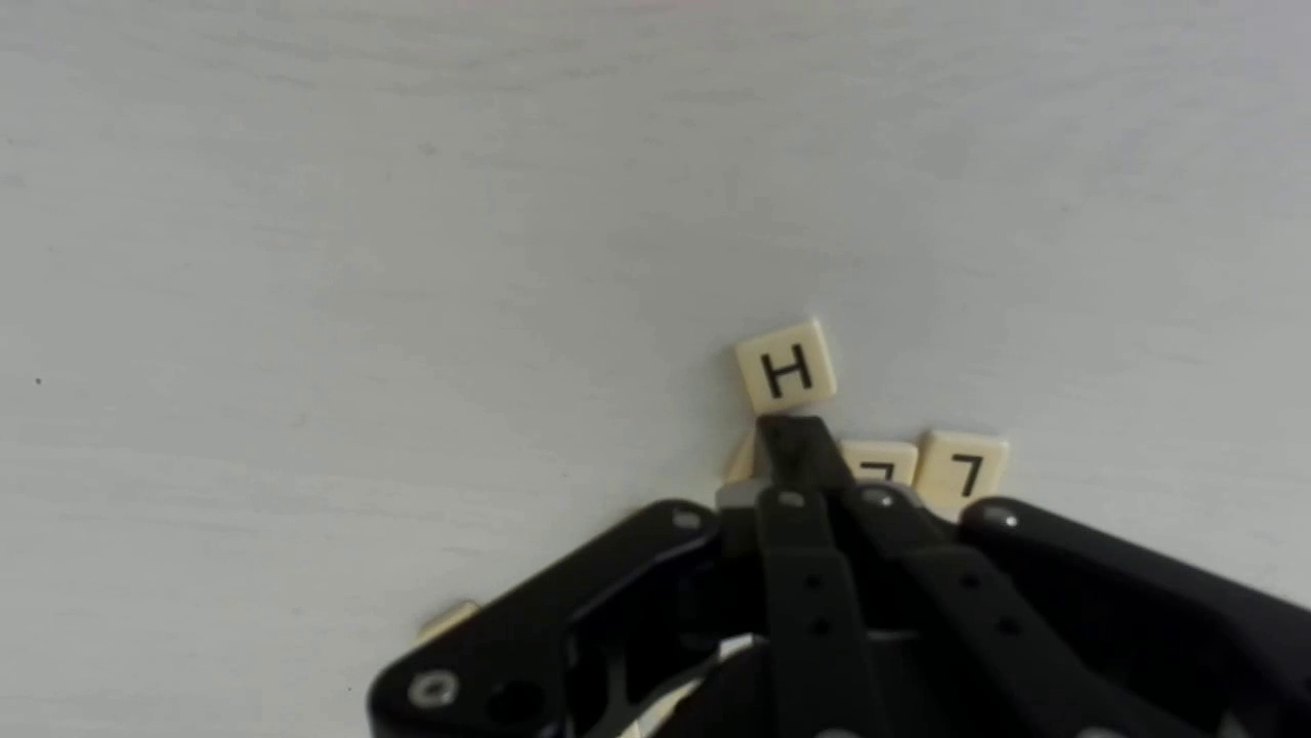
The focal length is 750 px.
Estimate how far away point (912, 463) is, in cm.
17.7
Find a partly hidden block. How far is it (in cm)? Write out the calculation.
Location: (963, 457)
Opposite edges: (919, 469), (999, 481)
Size in pixels = √((999 − 919)² + (481 − 469)²) = 81 px
Physical size ≈ 2.0 cm
Distance = focal length × physical size ÷ size in pixels = 750 × 2.0 ÷ 81 = 18.5 cm
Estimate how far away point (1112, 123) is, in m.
0.147
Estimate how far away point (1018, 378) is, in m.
0.170
